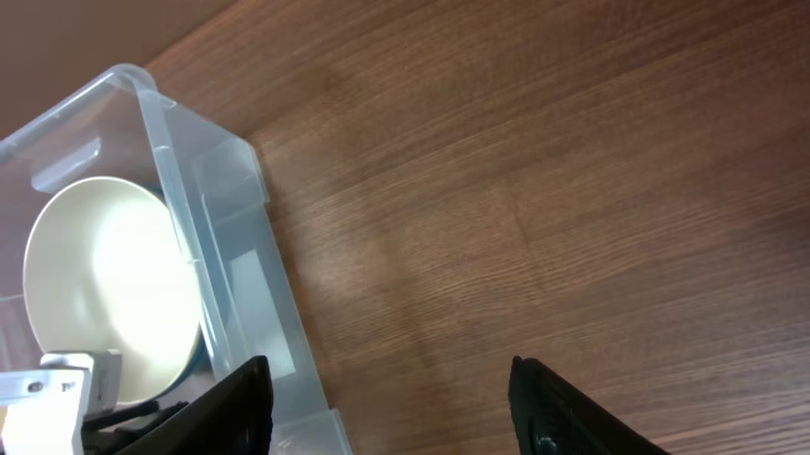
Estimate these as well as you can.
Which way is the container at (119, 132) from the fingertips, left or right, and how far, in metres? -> 0.223 metres left
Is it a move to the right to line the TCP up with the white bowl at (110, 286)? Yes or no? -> no
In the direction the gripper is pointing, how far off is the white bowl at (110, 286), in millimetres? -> 268 millimetres
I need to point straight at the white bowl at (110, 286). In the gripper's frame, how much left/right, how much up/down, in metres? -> 0.289 metres left, 0.150 metres down
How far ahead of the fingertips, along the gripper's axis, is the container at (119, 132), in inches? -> 9.8 inches
